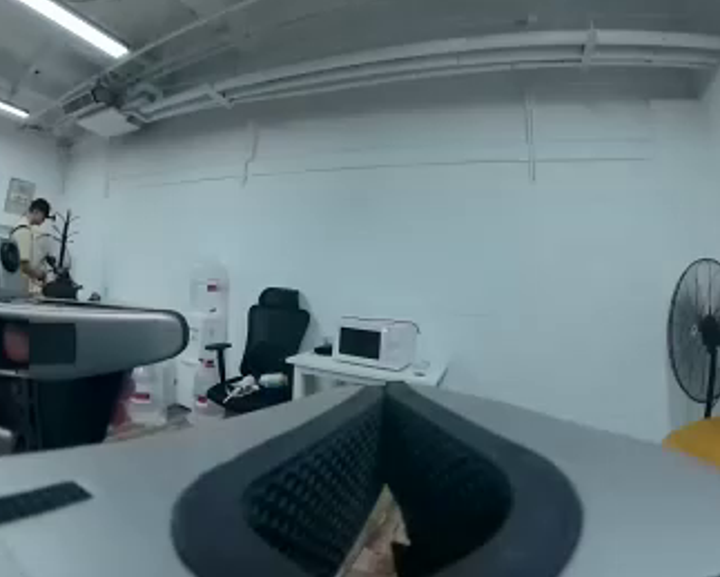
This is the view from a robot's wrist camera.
[request] Seen from the camera, which is farther off, the surface at (228,72) or the surface at (569,417)?
(A) the surface at (228,72) (B) the surface at (569,417)
[reply] (A) the surface at (228,72)
[request] Of the surface at (429,43) and the surface at (119,150), which has the smaller depth?
(A) the surface at (119,150) (B) the surface at (429,43)
[reply] (B) the surface at (429,43)
[request] Kindly provide the distance between the surface at (614,408) and the surface at (429,43).
(A) 1.9 m (B) 2.7 m
[reply] (B) 2.7 m
[request] Which is farther out, the surface at (614,408) or the surface at (380,21)?
(A) the surface at (380,21) (B) the surface at (614,408)
[reply] (A) the surface at (380,21)
[request] Let me know the depth of the surface at (453,259).
(A) 2.4 m (B) 7.2 m (C) 4.1 m (D) 1.3 m
[reply] (A) 2.4 m
[request] Q: distance between the surface at (569,417) and the surface at (453,259)?
(A) 0.7 m (B) 1.4 m
[reply] (B) 1.4 m
[request] Next, the distance between the surface at (119,150) and the surface at (380,21).
(A) 7.0 m (B) 4.2 m (C) 11.9 m
[reply] (B) 4.2 m
